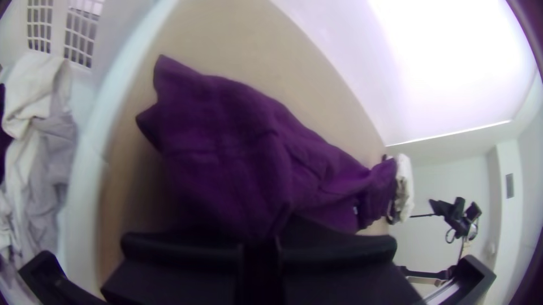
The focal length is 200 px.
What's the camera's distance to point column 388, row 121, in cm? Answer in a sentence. The estimated depth of point column 388, row 121 from the camera is 87.8 cm.
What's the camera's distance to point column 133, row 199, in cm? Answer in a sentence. The estimated depth of point column 133, row 199 from the camera is 11.3 cm.
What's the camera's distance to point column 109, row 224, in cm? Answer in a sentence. The estimated depth of point column 109, row 224 from the camera is 9.7 cm.
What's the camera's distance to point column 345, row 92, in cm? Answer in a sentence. The estimated depth of point column 345, row 92 from the camera is 49.7 cm.
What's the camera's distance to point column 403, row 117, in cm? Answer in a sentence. The estimated depth of point column 403, row 117 from the camera is 82.3 cm.
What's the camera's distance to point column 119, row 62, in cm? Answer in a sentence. The estimated depth of point column 119, row 62 from the camera is 10.8 cm.
